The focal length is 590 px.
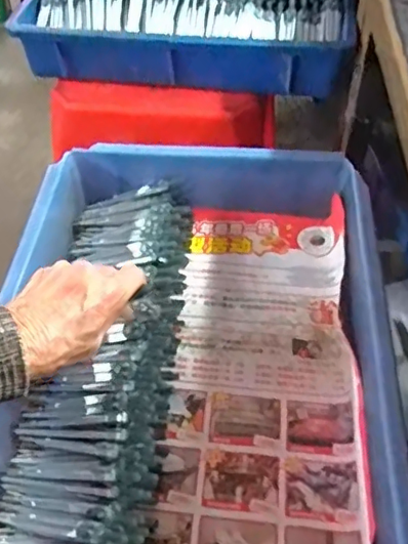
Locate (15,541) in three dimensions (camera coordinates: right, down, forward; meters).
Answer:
(-0.125, 0.179, 0.382)

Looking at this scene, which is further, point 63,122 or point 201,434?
point 63,122

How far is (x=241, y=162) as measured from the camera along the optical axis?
571 mm

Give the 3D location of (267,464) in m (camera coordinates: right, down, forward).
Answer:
(0.047, 0.143, 0.437)

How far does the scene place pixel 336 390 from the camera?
47.7 centimetres

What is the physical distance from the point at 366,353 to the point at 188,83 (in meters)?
0.462

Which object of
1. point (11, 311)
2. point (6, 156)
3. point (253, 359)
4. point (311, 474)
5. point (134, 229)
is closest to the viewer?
point (11, 311)

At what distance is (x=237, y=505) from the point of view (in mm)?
418

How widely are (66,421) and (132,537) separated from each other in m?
0.099

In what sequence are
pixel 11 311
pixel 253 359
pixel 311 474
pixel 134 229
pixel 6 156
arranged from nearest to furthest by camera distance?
pixel 11 311 < pixel 311 474 < pixel 253 359 < pixel 134 229 < pixel 6 156

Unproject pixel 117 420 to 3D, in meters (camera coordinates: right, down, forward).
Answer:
(-0.060, 0.103, 0.405)

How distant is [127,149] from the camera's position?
560 mm

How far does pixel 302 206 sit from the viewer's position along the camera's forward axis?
0.602 m

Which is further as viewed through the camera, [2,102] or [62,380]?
[2,102]

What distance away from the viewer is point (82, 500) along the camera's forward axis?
1.267 feet

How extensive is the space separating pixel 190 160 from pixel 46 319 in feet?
0.830

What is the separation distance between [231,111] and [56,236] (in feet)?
0.984

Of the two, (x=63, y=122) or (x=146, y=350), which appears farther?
(x=63, y=122)

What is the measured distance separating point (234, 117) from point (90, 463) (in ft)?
1.564

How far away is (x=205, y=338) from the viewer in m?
0.510

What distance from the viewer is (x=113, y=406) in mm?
417

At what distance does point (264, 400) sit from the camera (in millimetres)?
470

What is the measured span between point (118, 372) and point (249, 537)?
0.483 ft
